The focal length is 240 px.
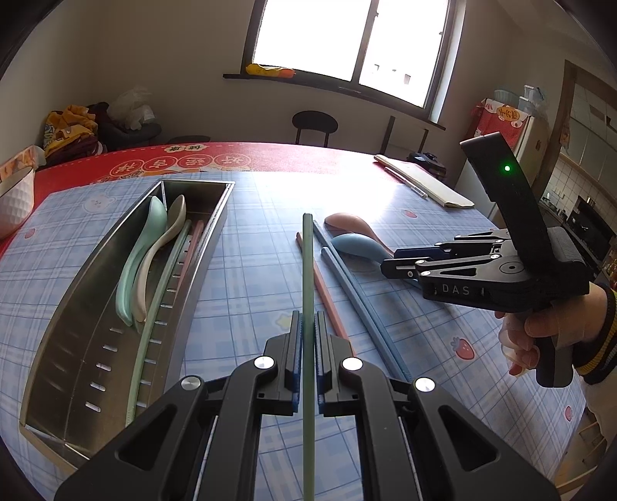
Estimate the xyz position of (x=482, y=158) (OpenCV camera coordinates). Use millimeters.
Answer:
(97, -54, 96)

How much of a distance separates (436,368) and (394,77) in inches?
70.13

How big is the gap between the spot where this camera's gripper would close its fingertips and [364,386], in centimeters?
6.5

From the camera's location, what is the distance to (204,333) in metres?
0.149

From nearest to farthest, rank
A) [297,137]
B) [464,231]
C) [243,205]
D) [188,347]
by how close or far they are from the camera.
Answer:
[188,347] → [243,205] → [464,231] → [297,137]

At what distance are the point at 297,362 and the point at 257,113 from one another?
127.0 centimetres

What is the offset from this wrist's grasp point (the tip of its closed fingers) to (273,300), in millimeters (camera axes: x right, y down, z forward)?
(-26, 0, 54)

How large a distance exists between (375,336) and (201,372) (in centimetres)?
12.8

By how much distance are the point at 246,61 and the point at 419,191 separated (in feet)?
3.557

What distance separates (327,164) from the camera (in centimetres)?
48.2

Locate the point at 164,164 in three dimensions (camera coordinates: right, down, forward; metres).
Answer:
(-0.265, -0.171, 0.360)

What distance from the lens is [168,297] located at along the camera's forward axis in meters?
0.162

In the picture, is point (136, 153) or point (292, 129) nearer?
point (136, 153)

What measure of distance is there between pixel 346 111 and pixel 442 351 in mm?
1378

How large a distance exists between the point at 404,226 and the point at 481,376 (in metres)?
0.237

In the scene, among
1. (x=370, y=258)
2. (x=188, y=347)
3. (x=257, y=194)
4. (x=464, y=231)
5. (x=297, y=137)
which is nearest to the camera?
(x=188, y=347)

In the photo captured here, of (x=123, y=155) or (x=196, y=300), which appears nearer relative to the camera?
(x=196, y=300)

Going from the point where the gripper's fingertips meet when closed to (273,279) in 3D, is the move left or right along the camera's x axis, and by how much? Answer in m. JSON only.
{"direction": "left", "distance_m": 0.028}

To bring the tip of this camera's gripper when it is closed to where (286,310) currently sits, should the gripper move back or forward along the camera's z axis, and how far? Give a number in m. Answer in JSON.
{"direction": "forward", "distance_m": 0.049}

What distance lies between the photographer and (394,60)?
44.41 inches

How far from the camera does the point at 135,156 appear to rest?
1.259 ft

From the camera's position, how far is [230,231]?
242 mm

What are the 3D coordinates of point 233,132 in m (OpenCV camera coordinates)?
(-0.383, -0.646, 1.076)

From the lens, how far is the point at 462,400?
5.21 inches

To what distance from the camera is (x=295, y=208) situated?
30.2cm

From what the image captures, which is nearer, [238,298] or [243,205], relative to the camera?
[238,298]

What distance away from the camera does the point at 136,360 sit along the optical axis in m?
0.114
